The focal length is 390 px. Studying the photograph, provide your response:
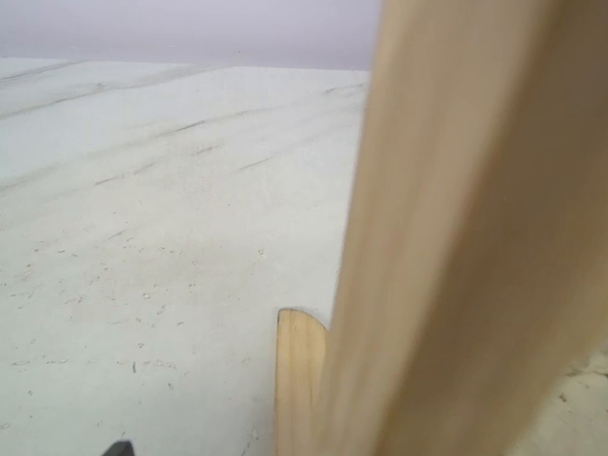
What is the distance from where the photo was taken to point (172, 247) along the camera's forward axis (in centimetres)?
23.8

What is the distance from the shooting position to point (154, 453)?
0.160 m

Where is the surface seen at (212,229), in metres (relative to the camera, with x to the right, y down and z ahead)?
(-0.061, 0.001, 0.254)

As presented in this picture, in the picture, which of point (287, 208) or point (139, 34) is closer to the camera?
point (287, 208)

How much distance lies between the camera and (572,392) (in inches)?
7.88

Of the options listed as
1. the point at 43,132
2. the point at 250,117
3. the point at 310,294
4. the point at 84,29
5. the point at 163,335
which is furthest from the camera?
the point at 84,29

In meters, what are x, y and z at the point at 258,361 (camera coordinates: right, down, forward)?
(-0.023, 0.063, 0.196)

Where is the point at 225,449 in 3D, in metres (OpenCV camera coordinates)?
(-0.035, 0.090, 0.166)

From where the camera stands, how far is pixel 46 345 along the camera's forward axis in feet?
0.604

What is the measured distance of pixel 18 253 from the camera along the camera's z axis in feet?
0.713

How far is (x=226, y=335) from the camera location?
20.4cm

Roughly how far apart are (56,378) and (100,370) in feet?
0.063

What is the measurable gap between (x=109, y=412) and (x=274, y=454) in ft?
0.248

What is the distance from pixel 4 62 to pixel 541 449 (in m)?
0.500

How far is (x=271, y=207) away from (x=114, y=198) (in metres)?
0.107

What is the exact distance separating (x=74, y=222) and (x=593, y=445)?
0.298 meters

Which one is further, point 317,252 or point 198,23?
point 198,23

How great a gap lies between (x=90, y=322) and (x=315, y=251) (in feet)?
0.444

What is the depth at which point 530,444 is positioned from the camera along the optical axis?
18.0 centimetres

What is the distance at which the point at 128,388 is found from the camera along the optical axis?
177mm

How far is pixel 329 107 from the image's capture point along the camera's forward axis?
1.275 feet

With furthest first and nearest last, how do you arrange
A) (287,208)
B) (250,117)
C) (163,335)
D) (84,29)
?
(84,29) > (250,117) > (287,208) > (163,335)
